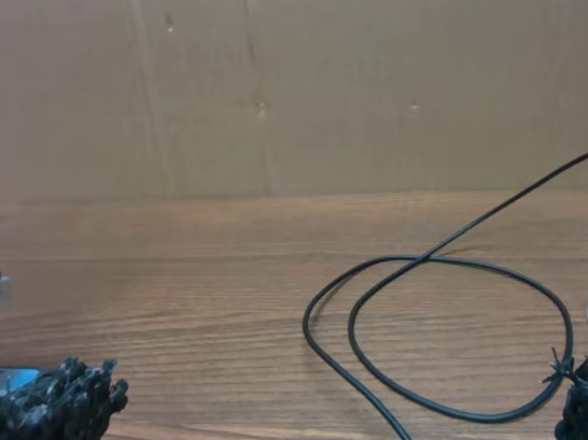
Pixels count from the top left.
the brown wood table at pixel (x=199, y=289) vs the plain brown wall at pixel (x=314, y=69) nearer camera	brown wood table
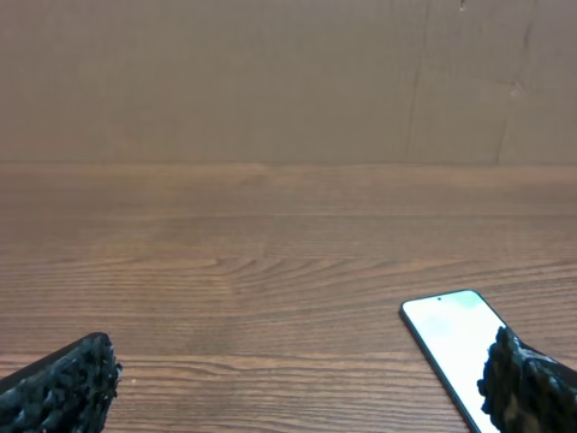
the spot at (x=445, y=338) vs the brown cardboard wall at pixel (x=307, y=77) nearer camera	spot at (x=445, y=338)
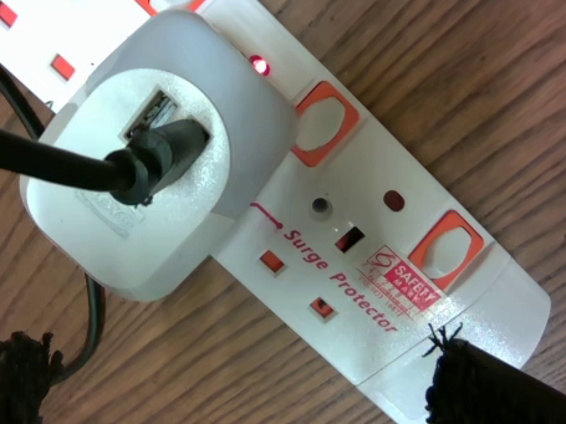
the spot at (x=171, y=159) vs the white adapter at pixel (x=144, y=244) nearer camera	spot at (x=171, y=159)
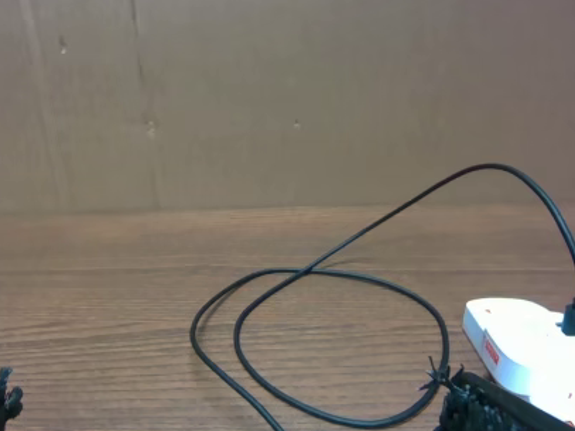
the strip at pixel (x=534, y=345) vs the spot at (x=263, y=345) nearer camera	strip at pixel (x=534, y=345)
